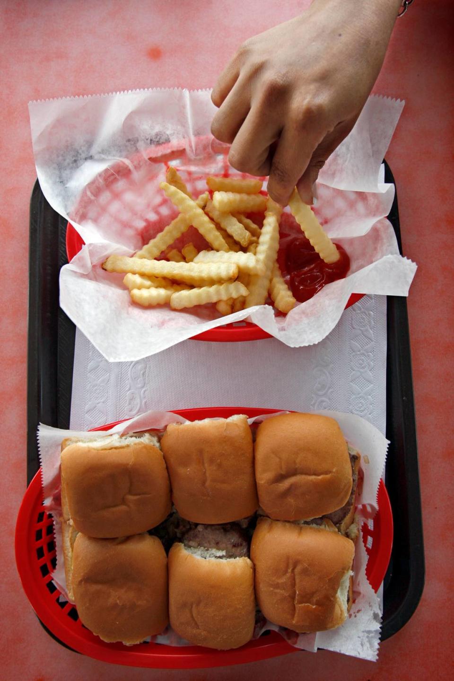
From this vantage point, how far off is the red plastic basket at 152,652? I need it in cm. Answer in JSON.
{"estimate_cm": 58}
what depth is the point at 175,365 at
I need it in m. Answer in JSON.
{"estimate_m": 0.62}
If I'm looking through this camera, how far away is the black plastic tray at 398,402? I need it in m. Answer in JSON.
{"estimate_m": 0.63}
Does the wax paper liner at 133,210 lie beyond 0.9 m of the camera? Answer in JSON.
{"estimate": false}
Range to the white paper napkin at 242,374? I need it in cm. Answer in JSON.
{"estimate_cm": 62}
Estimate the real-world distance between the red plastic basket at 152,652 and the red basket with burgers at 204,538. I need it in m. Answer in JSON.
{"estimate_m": 0.09}
